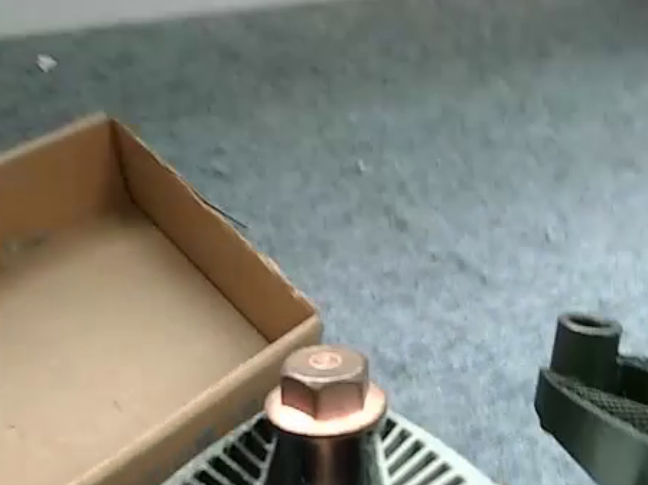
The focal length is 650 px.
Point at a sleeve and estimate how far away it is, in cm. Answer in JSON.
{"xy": [588, 341], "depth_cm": 18.5}
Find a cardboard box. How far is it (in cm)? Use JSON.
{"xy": [62, 350], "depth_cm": 29.4}
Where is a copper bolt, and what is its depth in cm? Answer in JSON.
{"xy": [326, 406], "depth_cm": 11.7}
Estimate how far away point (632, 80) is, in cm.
47.1
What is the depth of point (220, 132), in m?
0.389
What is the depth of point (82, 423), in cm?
27.6
